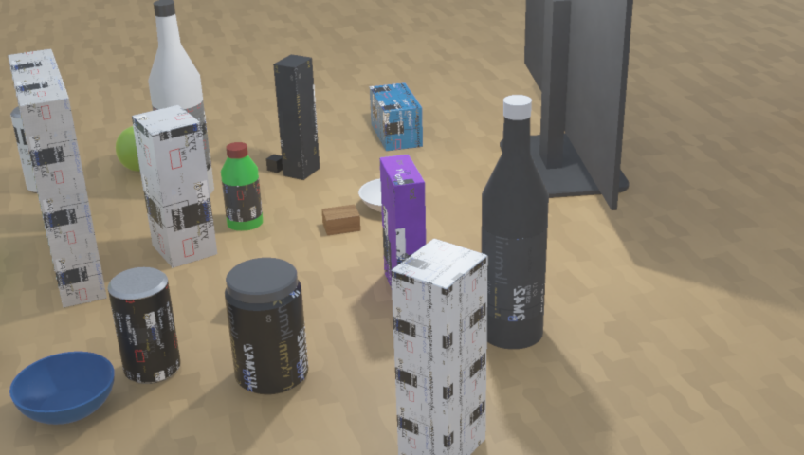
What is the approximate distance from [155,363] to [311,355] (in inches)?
7.10

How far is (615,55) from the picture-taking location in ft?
4.355

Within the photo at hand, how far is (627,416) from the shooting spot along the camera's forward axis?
113.4 centimetres

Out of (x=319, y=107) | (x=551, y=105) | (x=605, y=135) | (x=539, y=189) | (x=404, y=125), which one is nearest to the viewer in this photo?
(x=539, y=189)

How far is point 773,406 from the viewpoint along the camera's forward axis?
114.2cm

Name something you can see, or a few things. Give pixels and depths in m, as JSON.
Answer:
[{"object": "box", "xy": [401, 210], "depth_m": 1.277}, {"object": "block", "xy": [340, 219], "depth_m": 1.503}]

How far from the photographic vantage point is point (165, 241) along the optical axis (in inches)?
56.42

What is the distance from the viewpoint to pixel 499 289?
3.990 feet

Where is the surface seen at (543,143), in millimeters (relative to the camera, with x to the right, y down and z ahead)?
(225, -133, 1670)

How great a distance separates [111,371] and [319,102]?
901 mm

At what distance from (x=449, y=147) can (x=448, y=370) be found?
2.692 ft

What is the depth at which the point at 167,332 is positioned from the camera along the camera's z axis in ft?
3.909

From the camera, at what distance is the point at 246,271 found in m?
1.159

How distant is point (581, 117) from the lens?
1.523 m

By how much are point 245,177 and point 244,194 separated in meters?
0.026

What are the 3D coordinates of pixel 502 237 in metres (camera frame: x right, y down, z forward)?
(0.112, 0.011, 1.182)

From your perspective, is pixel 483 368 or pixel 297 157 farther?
pixel 297 157

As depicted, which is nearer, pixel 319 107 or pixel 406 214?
pixel 406 214
